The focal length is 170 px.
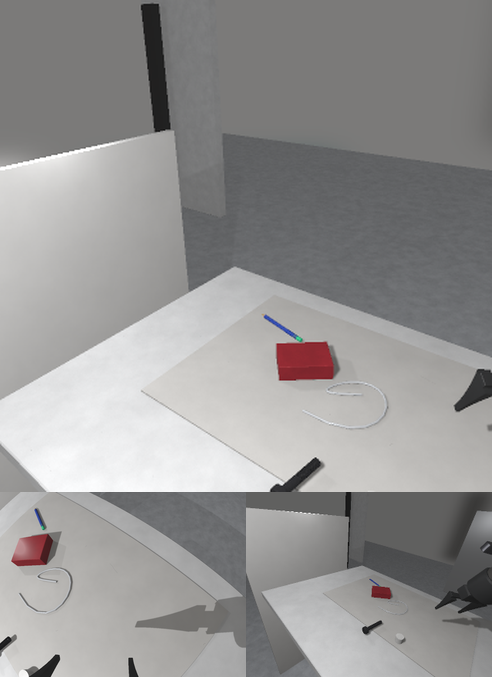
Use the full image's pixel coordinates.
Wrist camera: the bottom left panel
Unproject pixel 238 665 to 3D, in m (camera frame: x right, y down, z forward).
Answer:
(0.198, 0.138, 0.218)

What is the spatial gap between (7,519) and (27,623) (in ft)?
1.19

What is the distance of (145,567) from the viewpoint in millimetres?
300

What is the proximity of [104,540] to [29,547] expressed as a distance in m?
0.17

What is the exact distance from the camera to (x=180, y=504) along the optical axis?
1.41m

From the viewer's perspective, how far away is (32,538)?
1.081 ft

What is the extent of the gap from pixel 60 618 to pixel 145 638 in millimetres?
152

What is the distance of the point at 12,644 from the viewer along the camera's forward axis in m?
0.28

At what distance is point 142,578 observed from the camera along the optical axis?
0.29 m

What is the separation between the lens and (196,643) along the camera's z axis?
0.24 metres

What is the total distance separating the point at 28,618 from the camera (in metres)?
0.29

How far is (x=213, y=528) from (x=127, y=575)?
1341mm

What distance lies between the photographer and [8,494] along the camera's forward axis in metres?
0.57

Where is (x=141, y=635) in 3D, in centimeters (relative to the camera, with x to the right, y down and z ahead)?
(3.0, 8.1, 25.9)

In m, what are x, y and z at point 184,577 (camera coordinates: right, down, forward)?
(0.109, -0.012, 0.284)

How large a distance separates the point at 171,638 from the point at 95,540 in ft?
0.77

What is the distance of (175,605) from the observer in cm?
27.0
